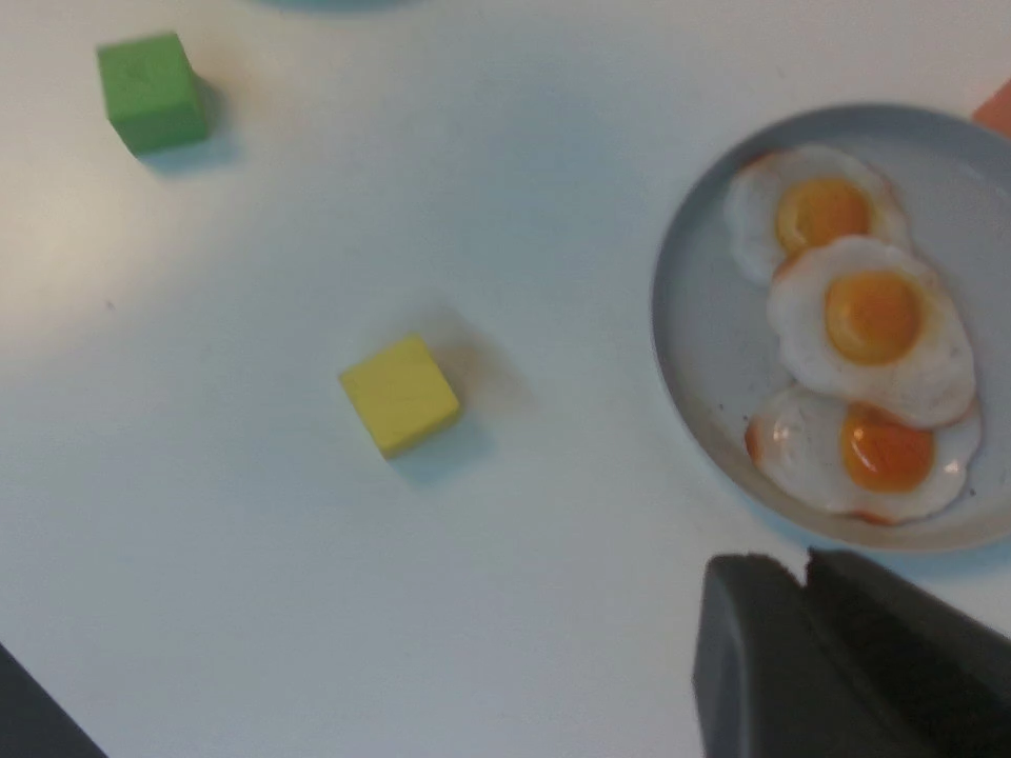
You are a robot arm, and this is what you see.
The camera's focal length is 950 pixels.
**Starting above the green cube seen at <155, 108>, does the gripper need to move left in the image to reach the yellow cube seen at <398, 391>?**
no

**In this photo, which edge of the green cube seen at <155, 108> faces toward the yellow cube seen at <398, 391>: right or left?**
right

